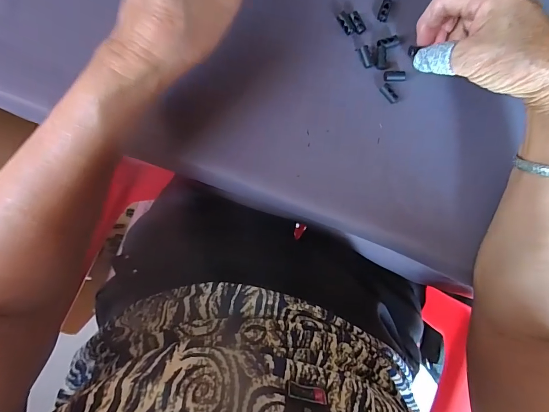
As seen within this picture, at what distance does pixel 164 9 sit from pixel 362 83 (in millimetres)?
174

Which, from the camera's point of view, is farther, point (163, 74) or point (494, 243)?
point (494, 243)

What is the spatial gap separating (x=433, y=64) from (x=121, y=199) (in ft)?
0.985

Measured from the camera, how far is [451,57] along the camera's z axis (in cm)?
25.0

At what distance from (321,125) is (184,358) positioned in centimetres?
21.2

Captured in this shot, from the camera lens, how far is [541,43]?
8.37 inches

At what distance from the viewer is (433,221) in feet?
0.993

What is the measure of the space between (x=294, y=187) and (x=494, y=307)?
0.206 metres

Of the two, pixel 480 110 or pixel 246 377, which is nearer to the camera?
pixel 246 377

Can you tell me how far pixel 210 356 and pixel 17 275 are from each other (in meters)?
0.139

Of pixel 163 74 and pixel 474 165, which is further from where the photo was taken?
pixel 474 165

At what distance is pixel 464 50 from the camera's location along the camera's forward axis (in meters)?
0.242

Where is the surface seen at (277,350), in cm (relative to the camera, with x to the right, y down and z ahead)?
(0.3, 10.2, 23.5)

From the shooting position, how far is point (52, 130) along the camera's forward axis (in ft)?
0.739

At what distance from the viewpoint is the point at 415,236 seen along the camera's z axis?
0.304 meters

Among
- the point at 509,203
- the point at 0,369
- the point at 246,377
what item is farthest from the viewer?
the point at 509,203

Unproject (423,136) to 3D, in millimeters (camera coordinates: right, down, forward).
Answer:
(140, -65, 300)

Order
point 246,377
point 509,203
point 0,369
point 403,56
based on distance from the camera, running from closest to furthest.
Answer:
1. point 246,377
2. point 0,369
3. point 509,203
4. point 403,56

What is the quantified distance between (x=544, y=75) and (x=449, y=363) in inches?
11.73

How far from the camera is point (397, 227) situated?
301mm

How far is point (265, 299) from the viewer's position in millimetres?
264

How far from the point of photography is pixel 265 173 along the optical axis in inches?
11.49

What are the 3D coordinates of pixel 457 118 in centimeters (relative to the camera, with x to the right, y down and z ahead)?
(17.3, -8.3, 29.8)
